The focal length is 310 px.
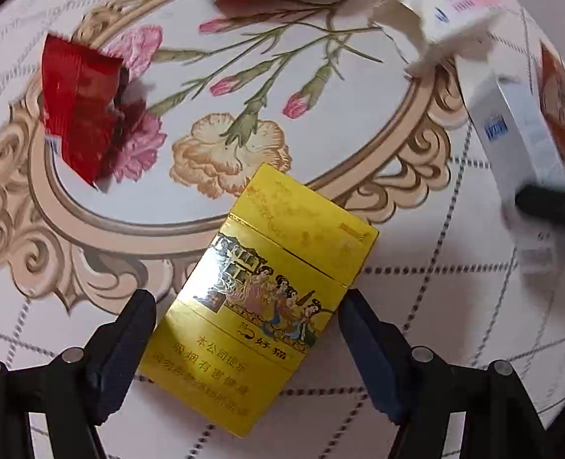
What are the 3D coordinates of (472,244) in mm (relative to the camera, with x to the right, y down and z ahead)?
(99, 9, 138)

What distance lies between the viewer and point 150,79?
0.13 meters

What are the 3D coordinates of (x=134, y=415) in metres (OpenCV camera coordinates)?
(-0.067, 0.090, 0.113)

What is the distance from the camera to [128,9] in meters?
0.14

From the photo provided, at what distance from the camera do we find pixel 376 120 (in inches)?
5.48

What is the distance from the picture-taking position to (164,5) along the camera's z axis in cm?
13.7

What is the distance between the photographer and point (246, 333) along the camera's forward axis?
0.355 ft

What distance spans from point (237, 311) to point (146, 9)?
7.00 inches

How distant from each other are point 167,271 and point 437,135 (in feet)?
0.49

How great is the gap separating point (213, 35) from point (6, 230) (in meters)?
0.16

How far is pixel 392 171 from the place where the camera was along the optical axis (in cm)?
13.7

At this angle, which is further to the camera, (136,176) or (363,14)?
(363,14)

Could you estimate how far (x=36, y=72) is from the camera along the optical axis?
0.12 m

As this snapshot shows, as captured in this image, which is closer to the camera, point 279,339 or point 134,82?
point 279,339

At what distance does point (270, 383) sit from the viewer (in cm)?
10.5

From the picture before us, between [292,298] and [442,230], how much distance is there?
8.4 cm

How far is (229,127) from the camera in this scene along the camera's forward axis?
13.2cm

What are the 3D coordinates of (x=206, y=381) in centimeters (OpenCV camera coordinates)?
(-2.8, 5.9, 10.5)

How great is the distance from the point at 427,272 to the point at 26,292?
200mm

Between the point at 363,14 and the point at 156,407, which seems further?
the point at 363,14

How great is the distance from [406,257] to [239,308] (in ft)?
0.26
